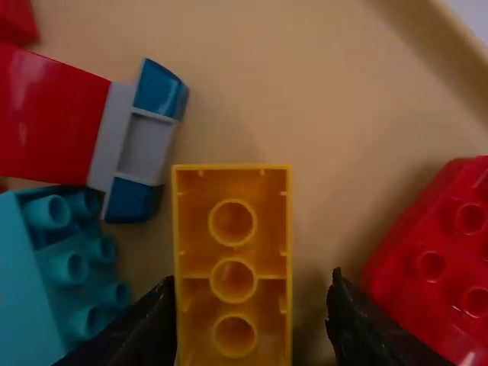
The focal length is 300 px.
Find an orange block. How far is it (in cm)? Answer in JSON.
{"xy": [195, 263], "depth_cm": 8.5}
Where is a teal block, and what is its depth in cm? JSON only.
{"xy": [69, 268], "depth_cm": 7.7}
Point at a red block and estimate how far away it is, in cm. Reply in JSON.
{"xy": [427, 268], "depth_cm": 8.4}
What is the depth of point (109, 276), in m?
0.096
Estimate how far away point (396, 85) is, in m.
0.097
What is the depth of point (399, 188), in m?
0.100
